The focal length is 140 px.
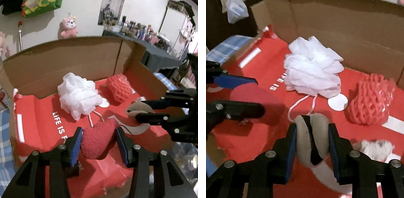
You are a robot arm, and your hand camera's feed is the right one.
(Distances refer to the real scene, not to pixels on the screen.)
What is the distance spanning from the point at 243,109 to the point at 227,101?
0.059ft

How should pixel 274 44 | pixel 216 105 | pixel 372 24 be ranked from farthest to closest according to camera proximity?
pixel 274 44 → pixel 372 24 → pixel 216 105

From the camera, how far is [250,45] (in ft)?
0.83

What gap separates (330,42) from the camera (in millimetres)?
229

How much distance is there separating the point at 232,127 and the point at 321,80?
0.559 feet

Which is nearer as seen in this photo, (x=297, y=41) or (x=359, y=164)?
(x=359, y=164)

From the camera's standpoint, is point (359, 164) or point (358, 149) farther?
point (358, 149)

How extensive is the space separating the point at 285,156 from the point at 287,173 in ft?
0.04

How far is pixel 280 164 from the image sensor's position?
7.4 centimetres

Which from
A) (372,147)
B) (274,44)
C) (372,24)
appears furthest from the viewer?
(274,44)

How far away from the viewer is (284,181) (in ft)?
0.22

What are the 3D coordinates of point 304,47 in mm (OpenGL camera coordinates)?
(-1, 73, -187)

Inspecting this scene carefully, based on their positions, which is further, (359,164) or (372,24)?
(372,24)

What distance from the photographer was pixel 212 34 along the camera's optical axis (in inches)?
36.65

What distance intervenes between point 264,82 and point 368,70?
0.20m

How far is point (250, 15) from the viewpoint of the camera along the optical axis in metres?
1.17

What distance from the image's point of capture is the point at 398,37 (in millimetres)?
144

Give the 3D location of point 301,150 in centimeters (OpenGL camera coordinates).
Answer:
(-0.3, -4.2, -10.7)

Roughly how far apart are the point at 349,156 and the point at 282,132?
137mm

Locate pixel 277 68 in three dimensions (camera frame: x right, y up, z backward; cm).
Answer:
(-5.8, 6.4, -28.3)

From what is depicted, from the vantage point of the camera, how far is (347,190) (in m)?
0.14

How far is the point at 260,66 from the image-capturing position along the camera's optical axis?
0.872ft

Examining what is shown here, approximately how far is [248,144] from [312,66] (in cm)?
15.2
